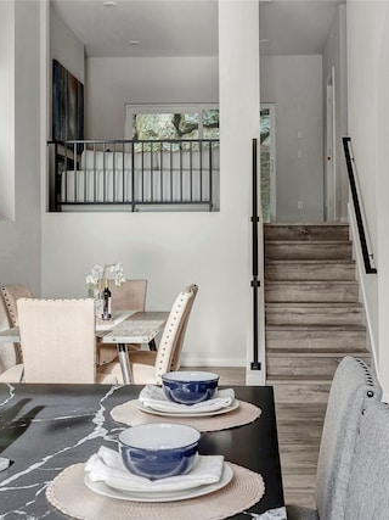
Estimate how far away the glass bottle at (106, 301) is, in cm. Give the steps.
Opposite edges: (107, 286), (106, 320)
Real size ≈ 23.6 cm
Apparent size = sqrt((107 - 106)^2 + (320 - 286)^2) = 34 px
Focal length ≈ 590 px
Depth = focal length * real size / apparent size = 590 * 23.6 / 34 = 409.5 cm
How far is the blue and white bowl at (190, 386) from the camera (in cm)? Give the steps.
Opposite edges: (161, 384), (218, 384)
Real size ≈ 15.9 cm
Apparent size = 218 - 161 = 57 px
Depth = focal length * real size / apparent size = 590 * 15.9 / 57 = 164.6 cm
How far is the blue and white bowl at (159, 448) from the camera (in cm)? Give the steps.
Opposite edges: (119, 450), (198, 450)
Real size ≈ 14.9 cm
Apparent size = 198 - 119 = 79 px
Depth = focal length * real size / apparent size = 590 * 14.9 / 79 = 111.3 cm
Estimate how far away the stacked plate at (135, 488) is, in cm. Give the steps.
Opposite edges: (84, 470), (231, 482)
Real size ≈ 27.2 cm
Apparent size = sqrt((231 - 84)^2 + (482 - 470)^2) = 147 px
Depth = focal length * real size / apparent size = 590 * 27.2 / 147 = 109.2 cm
